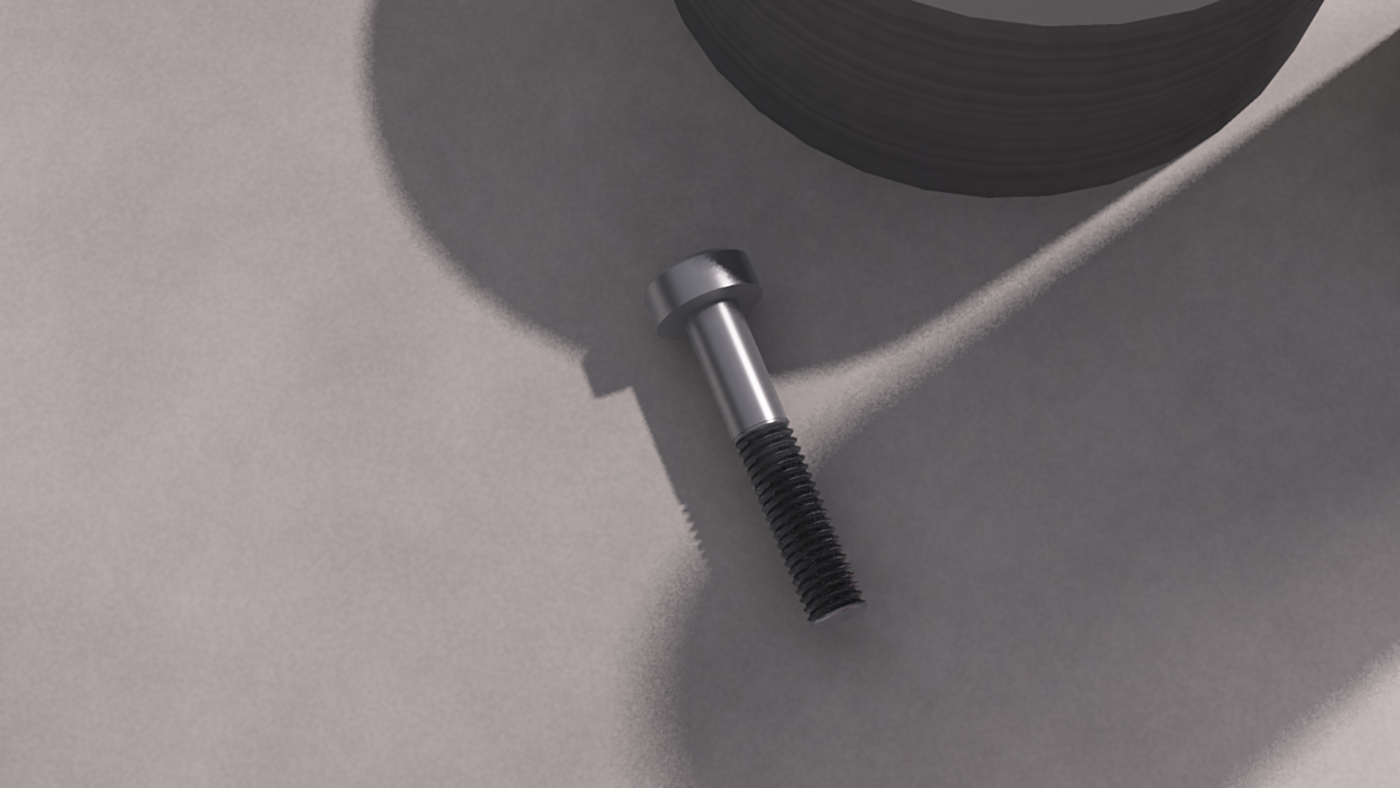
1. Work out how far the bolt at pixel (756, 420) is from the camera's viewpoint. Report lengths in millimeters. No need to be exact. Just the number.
246
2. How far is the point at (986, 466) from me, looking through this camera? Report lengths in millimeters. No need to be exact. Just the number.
256
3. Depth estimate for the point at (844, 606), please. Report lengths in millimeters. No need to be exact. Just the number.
238
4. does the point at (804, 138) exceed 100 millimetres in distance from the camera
Yes.
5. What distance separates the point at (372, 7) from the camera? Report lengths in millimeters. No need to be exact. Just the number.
278
